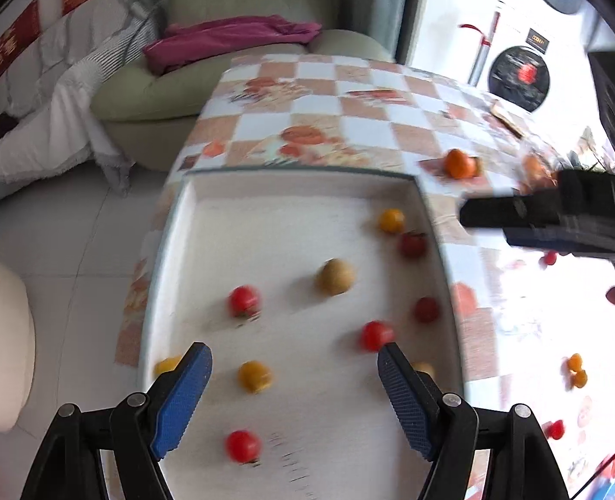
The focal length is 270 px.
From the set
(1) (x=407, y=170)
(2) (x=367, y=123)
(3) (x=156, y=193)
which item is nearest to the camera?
(1) (x=407, y=170)

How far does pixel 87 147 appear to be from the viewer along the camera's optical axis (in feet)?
2.580

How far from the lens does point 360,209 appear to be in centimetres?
24.0

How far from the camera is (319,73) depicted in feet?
1.291

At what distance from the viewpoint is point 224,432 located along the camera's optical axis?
0.141 meters

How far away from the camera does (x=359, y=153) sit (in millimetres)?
285

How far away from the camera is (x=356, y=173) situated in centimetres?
22.7

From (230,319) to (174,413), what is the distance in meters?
0.118

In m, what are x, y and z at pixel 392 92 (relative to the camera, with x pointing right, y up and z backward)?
(0.144, 0.269, -0.378)

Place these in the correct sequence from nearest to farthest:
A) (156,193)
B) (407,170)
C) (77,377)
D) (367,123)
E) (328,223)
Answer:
(328,223)
(407,170)
(367,123)
(77,377)
(156,193)

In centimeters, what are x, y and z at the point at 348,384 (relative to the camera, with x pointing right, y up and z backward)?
(2.9, -9.1, -16.3)

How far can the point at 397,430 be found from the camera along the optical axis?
14.7 centimetres

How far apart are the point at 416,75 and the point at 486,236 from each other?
376 mm

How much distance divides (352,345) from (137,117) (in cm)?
89.1

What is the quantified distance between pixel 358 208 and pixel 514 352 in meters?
0.205

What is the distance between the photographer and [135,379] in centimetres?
15.7

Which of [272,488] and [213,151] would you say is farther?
[213,151]

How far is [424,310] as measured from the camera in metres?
0.182

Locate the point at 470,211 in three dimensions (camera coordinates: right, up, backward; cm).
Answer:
(7.9, 2.0, -11.2)

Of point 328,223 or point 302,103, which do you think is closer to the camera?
point 328,223

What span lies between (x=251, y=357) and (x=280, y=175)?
0.150 m

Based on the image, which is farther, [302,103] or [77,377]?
[77,377]

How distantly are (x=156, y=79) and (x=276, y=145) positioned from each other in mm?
706
